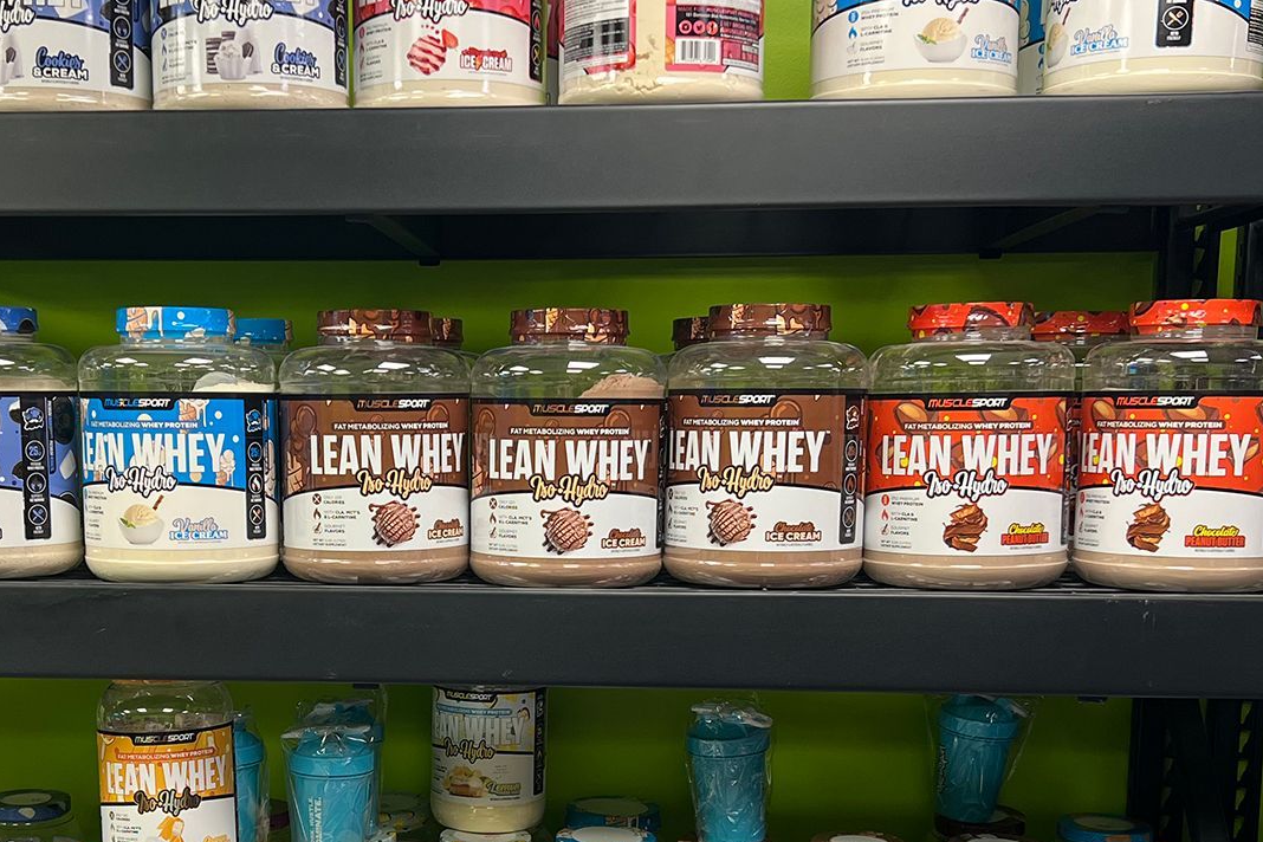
What depth does the camera see the protein powder tub at pixel <1189, 453> at? Measure in metres. Leave out the unit. 1.67
